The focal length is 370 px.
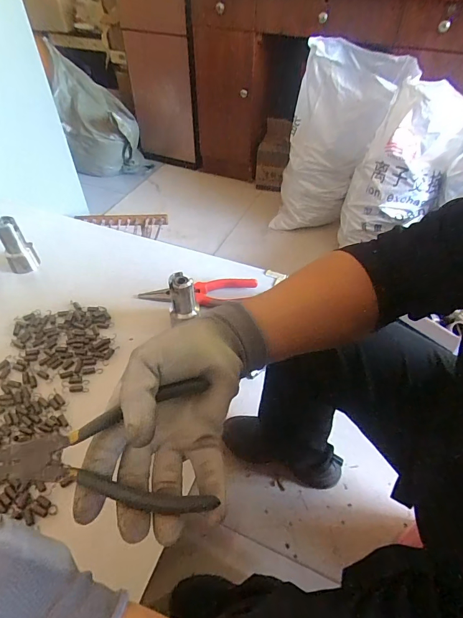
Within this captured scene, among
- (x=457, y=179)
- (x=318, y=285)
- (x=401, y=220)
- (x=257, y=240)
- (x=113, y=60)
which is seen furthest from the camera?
(x=113, y=60)

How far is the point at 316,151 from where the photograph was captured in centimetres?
119.2

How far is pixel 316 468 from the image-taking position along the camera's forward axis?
0.776 meters

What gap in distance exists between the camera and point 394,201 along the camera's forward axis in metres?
1.035

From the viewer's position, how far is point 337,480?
0.808m

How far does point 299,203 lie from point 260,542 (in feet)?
3.481

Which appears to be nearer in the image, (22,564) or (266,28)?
(22,564)

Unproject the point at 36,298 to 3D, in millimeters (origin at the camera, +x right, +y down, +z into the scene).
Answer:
(-330, -17, 627)

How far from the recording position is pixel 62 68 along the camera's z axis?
5.726 ft

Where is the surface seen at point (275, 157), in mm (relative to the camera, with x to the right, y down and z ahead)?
(177, -609, 1496)

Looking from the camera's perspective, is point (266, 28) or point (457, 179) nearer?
point (457, 179)

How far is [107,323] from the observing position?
0.586m

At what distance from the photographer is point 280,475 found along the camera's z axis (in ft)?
2.793

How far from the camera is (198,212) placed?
5.123 ft

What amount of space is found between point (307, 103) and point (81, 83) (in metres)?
1.236

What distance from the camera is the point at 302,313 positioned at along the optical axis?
345 millimetres

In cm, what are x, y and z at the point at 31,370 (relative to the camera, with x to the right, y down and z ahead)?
(-28.5, 8.7, 52.8)

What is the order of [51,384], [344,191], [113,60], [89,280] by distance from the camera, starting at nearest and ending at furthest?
[51,384] < [89,280] < [344,191] < [113,60]

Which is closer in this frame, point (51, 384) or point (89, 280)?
point (51, 384)

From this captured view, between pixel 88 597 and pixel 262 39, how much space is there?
1.422m

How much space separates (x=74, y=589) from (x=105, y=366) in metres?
0.324

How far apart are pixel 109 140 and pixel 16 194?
1.866ft

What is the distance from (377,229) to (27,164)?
3.807ft
